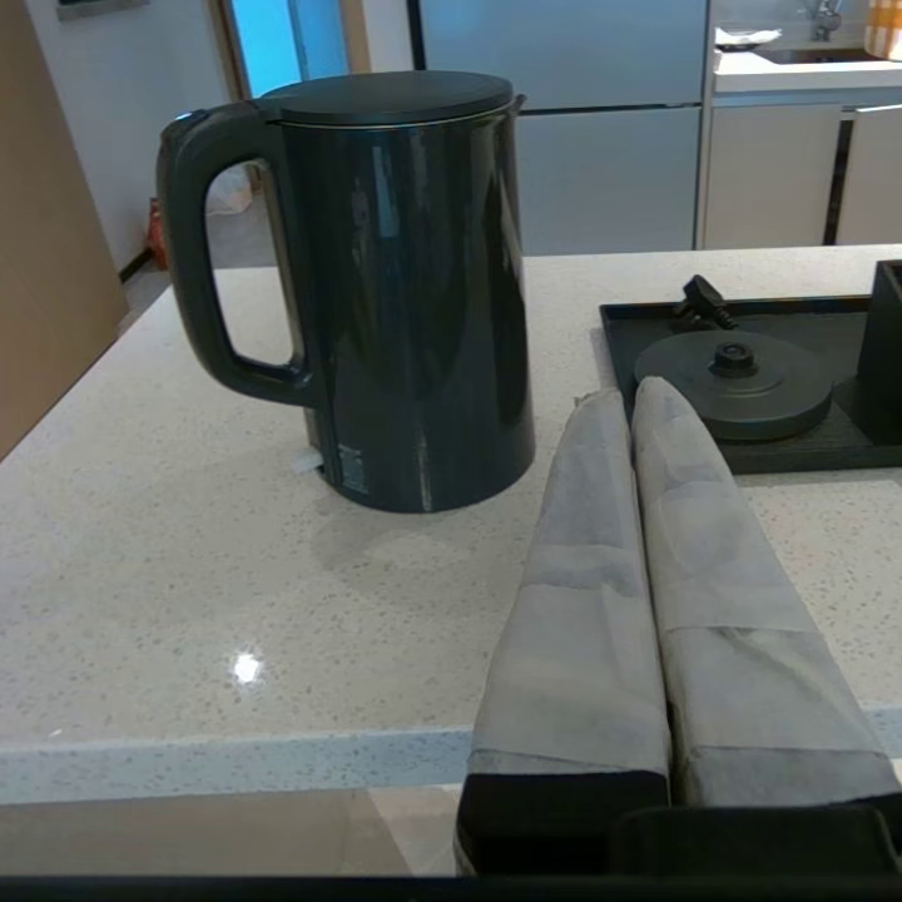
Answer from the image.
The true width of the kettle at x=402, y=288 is 7in.
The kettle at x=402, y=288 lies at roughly 17in from the camera.
